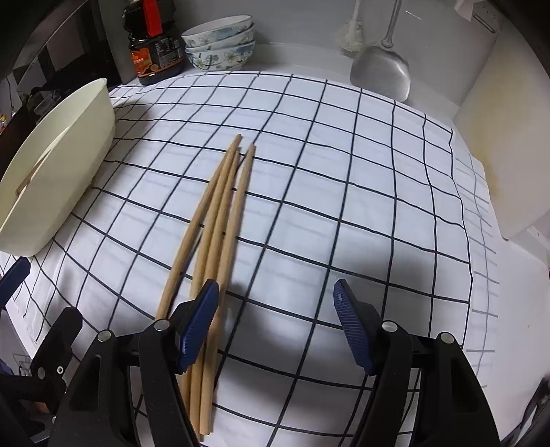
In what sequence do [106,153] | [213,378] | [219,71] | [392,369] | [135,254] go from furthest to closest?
[219,71], [106,153], [135,254], [213,378], [392,369]

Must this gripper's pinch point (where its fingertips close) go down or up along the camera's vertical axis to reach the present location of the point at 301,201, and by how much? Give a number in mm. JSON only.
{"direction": "up", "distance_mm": 62}

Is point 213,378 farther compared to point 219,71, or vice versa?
point 219,71

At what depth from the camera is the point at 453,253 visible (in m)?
0.142

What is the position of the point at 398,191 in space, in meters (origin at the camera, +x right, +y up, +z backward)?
(0.113, 0.040, -0.170)

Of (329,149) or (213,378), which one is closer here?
(213,378)

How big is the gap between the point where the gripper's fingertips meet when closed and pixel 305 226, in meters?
0.053

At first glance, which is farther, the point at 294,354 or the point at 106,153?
the point at 106,153

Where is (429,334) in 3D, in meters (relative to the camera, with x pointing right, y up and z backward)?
(0.117, -0.076, -0.117)

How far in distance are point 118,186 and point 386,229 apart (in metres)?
0.253

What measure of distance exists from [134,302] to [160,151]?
152 mm

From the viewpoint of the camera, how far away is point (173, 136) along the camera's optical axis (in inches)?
7.72

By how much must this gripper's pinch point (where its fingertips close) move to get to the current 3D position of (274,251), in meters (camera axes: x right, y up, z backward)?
(-0.002, 0.025, -0.016)

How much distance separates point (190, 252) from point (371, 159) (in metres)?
0.184

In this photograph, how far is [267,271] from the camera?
0.458 feet

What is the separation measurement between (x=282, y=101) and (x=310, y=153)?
95 mm

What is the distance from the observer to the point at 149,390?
0.134 feet

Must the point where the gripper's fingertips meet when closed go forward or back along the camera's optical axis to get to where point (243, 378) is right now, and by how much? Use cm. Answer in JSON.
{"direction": "back", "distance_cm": 2.1}

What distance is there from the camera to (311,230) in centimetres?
15.3

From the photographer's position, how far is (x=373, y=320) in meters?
0.079

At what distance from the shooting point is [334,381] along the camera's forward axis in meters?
0.108

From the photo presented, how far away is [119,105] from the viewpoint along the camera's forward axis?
0.803 feet

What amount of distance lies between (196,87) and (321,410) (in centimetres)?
37.9

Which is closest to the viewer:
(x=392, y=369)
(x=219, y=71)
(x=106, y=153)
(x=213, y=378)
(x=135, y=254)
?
(x=392, y=369)

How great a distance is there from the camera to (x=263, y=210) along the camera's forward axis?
0.520ft

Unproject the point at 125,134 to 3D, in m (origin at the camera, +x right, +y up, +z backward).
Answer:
(-0.200, 0.134, -0.205)

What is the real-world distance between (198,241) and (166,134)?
147mm
